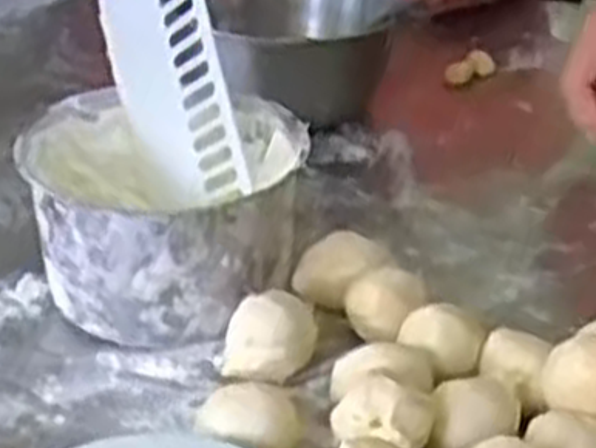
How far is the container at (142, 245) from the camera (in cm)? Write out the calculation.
Edges: (12, 153), (309, 153)
True size ≈ 16.4 cm
Apparent size = 309 - 12 = 297 px
Focal length ≈ 1200 px
Depth = focal length × true size / apparent size = 1200 × 16.4 / 297 = 66.3 cm
